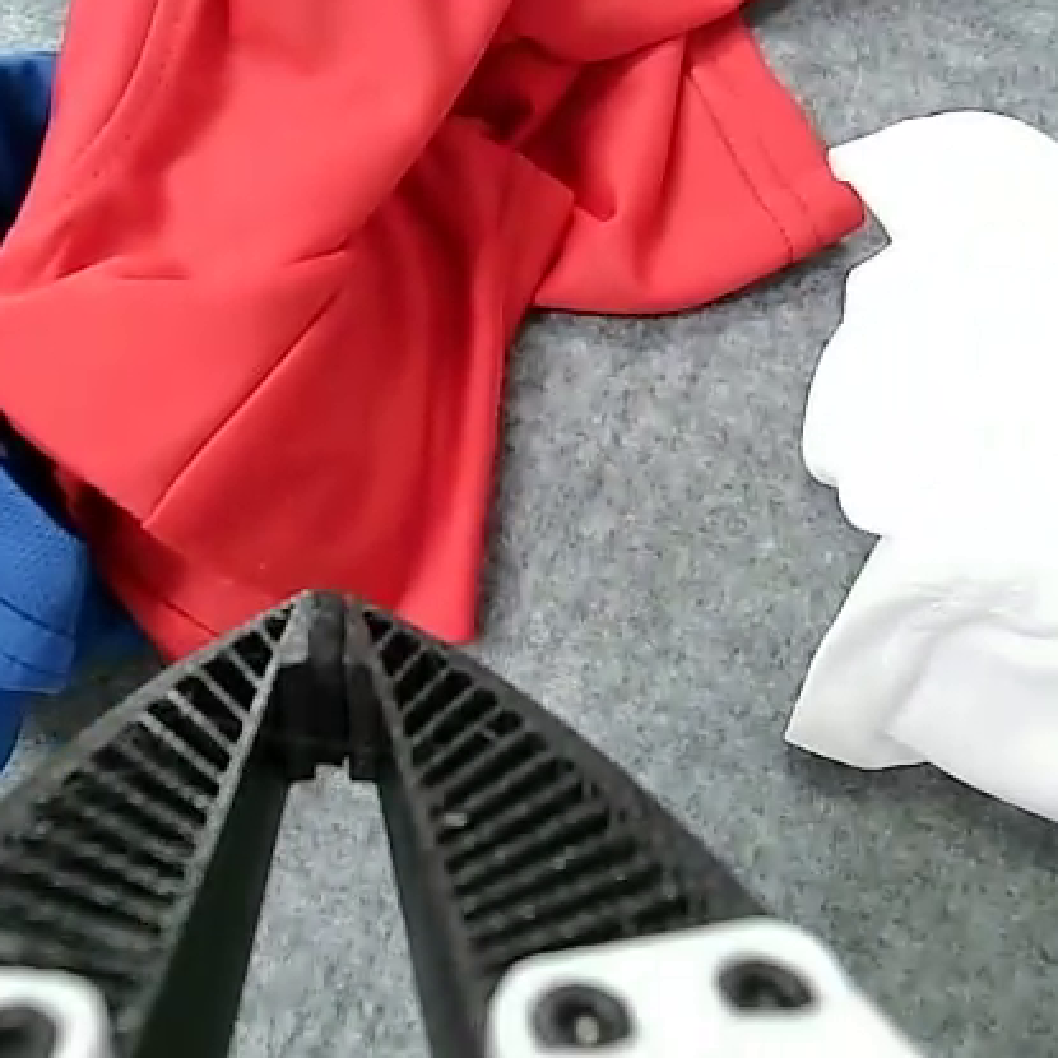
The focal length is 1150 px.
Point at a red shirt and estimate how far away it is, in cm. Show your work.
Pixel: (427, 113)
Edge pixels: (3, 246), (822, 246)
Apparent size = 822 - 3 = 819 px
True size ≈ 16.8 cm
Distance = focal length * true size / apparent size = 1150 * 16.8 / 819 = 23.6 cm
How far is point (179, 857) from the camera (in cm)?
9.1
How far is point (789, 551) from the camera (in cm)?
23.9
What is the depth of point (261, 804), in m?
0.109
